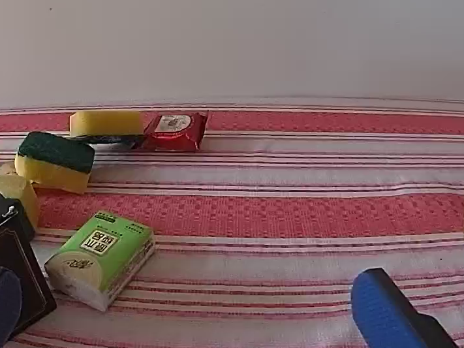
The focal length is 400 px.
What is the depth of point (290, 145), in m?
0.406
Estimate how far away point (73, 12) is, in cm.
46.6
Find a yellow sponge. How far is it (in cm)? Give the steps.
Pixel: (99, 121)
Edge pixels: (69, 124), (142, 122)
Span in the image = sqrt((142 - 69)^2 + (124 - 122)^2) = 73 px
Actual span ≈ 7.2 cm
Depth = focal length * actual span / span in the image = 400 * 7.2 / 73 = 39.5 cm
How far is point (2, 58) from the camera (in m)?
0.502
